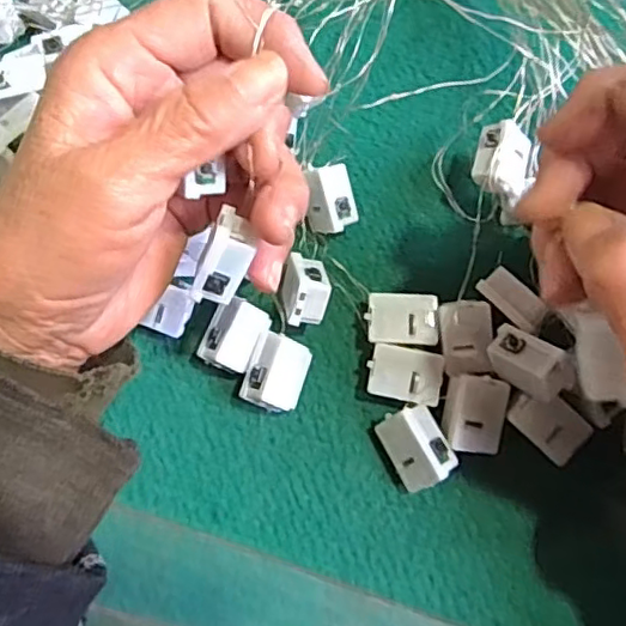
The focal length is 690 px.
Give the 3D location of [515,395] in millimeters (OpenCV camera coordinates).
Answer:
(74, 29, 262)

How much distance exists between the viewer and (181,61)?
0.193m

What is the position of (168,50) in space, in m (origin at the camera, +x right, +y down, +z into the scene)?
(-0.042, -0.077, 0.190)

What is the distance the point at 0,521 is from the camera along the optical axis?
207 mm

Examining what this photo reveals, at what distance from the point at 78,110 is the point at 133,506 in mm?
154

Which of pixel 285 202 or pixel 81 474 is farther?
pixel 81 474

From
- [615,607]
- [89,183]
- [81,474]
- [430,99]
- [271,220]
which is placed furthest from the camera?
[430,99]

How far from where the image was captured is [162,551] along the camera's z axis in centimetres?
26.6

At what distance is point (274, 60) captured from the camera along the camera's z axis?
186 mm

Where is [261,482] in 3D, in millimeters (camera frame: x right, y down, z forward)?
(-20, 62, 271)

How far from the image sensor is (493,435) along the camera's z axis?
0.263 m

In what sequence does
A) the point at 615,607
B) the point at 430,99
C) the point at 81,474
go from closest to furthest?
the point at 81,474
the point at 615,607
the point at 430,99

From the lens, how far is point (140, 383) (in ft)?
0.901

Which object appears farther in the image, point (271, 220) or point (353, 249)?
point (353, 249)

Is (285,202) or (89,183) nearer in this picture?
(89,183)

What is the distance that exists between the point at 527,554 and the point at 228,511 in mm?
111

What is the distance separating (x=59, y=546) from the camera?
0.725 ft

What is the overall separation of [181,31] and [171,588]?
194mm

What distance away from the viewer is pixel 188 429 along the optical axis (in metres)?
0.274

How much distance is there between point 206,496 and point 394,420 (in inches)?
2.99

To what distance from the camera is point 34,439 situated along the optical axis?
208 mm

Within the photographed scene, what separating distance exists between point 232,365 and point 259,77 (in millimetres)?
116

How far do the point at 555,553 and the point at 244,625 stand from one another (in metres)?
0.120
